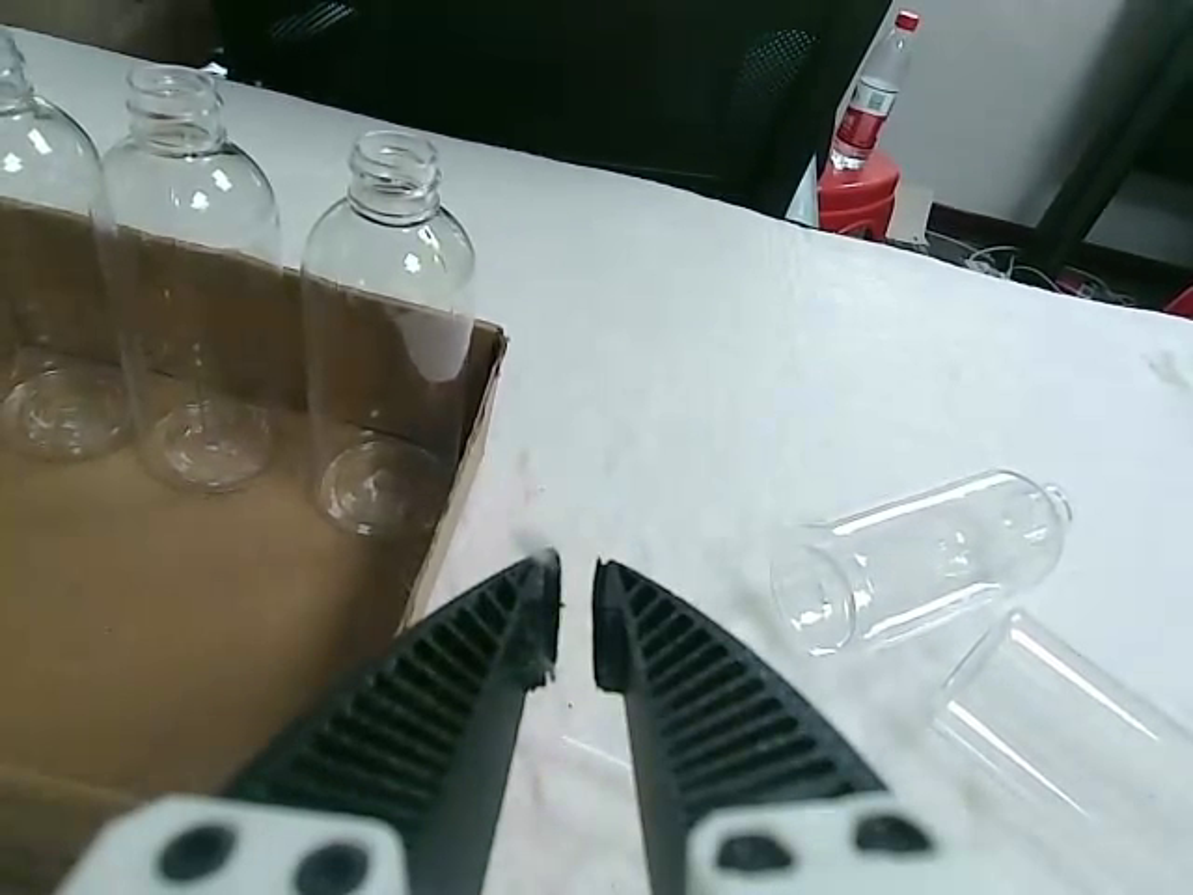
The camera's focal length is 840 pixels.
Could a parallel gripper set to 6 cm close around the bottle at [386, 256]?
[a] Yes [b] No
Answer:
[a] Yes
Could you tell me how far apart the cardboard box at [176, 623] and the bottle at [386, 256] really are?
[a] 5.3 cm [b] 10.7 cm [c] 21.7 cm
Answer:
[b] 10.7 cm
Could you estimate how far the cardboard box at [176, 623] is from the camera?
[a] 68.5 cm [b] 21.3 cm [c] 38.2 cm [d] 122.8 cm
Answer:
[b] 21.3 cm
